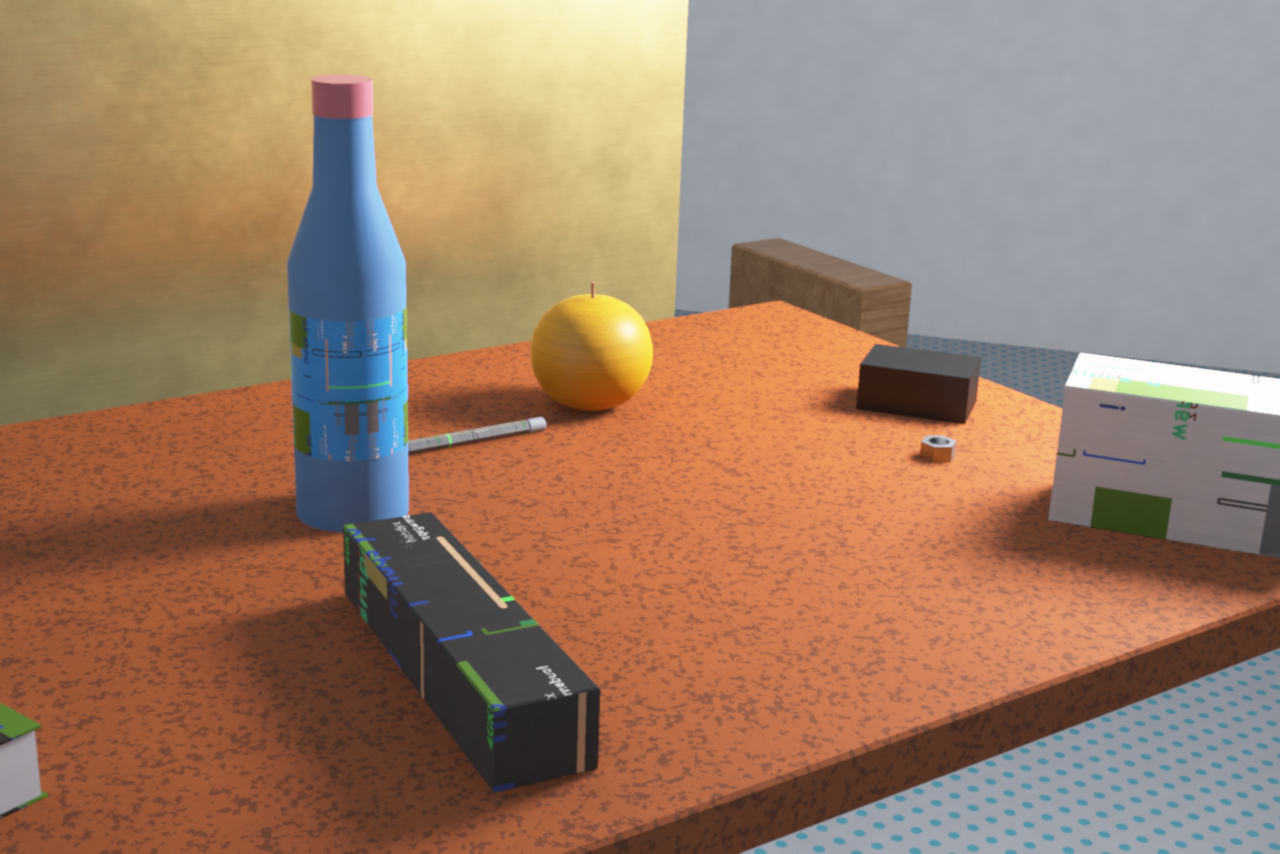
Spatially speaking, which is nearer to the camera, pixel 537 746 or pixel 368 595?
pixel 537 746

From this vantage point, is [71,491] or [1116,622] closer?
[1116,622]

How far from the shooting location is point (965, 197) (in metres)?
3.711

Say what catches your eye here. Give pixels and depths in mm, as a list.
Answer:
- bottle (347, 325): 852 mm
- pencil (475, 436): 1016 mm

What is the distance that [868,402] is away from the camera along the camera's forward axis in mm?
1099

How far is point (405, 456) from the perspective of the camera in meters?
0.902

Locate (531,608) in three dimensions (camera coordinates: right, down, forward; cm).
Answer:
(-5.2, 8.7, 81.2)

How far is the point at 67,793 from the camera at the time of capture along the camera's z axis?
648mm

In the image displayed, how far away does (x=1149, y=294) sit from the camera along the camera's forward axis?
367.4 centimetres

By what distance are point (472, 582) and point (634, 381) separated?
1.093ft

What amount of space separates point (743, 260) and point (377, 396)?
1.977 m

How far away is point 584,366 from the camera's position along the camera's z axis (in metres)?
1.043

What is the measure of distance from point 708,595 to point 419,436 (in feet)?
0.883

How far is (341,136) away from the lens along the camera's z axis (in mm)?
834

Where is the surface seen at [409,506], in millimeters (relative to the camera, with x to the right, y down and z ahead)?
(-126, 43, 925)

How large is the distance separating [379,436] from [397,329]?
0.185 feet

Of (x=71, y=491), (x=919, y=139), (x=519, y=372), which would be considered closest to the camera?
(x=71, y=491)

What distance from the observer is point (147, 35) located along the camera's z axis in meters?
1.158
